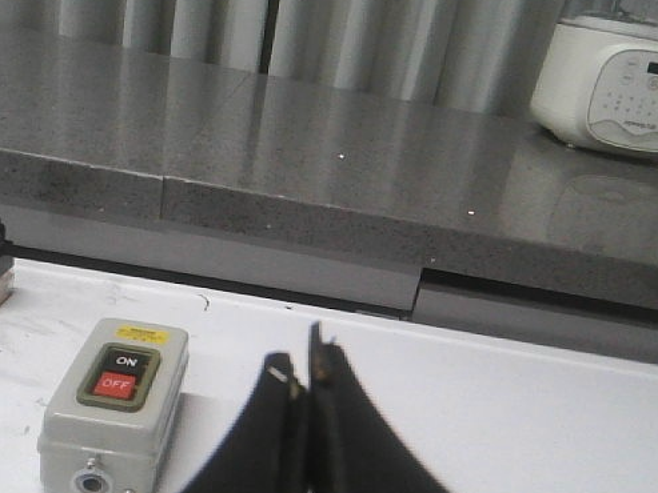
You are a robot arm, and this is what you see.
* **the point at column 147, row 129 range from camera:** 0.64 metres
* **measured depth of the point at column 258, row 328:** 0.52 metres
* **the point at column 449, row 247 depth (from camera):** 0.54 metres
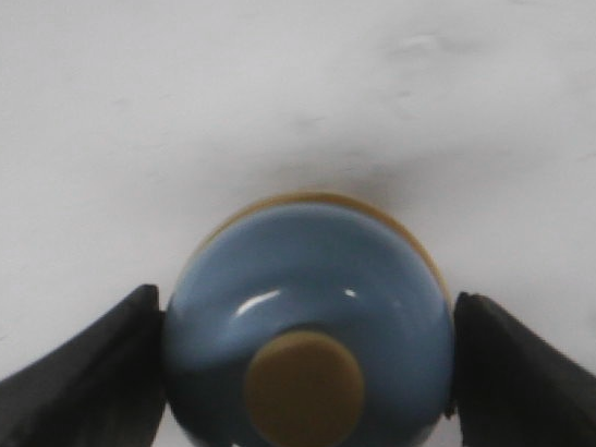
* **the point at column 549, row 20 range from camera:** 0.17 metres
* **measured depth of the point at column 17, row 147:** 0.17 metres
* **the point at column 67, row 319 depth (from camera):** 0.17 metres
